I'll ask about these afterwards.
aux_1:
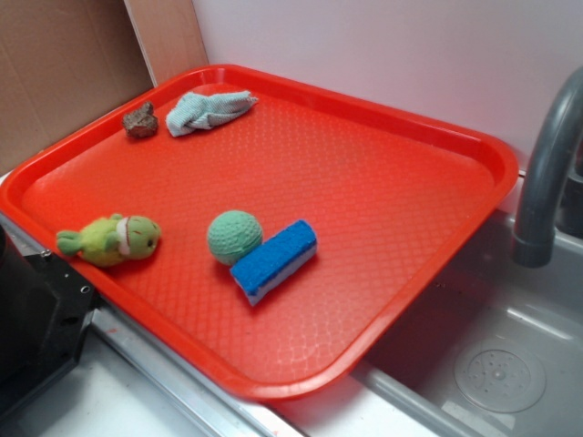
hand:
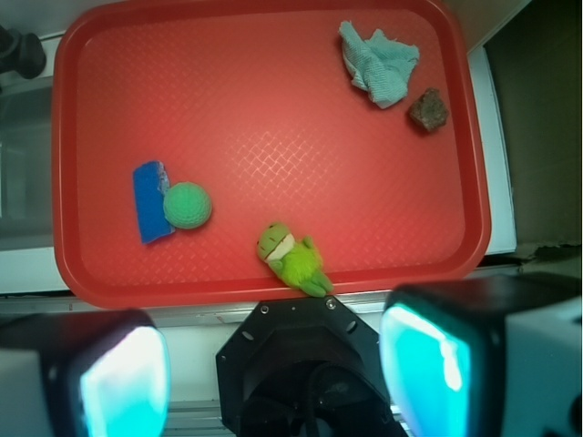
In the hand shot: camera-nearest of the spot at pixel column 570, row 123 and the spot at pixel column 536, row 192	the spot at pixel column 570, row 123
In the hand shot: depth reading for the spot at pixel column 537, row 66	24 centimeters
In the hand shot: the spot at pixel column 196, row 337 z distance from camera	28 centimeters
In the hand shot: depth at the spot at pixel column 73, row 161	28 centimeters
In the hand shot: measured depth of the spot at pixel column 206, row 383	28 centimeters
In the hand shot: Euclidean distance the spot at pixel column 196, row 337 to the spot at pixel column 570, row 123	37 centimeters
